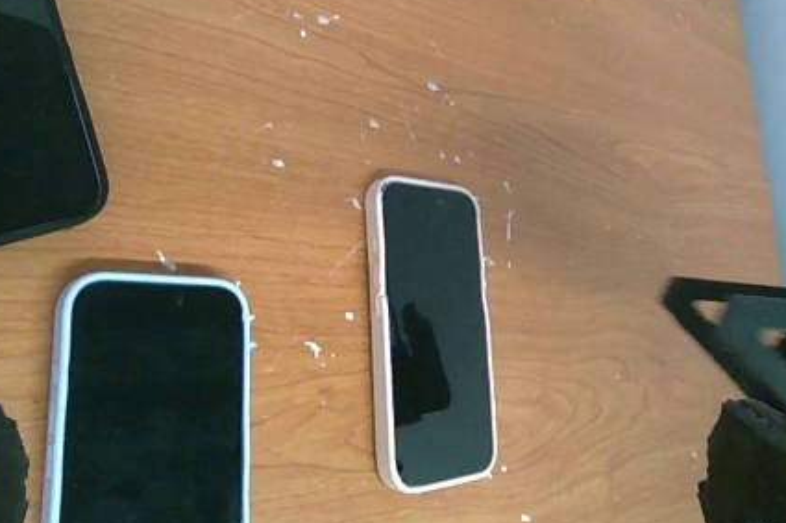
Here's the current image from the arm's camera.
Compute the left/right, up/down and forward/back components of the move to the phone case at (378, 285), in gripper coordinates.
0.8 centimeters to the right, then 12.3 centimeters down, then 22.9 centimeters forward
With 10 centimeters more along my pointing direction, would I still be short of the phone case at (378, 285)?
yes
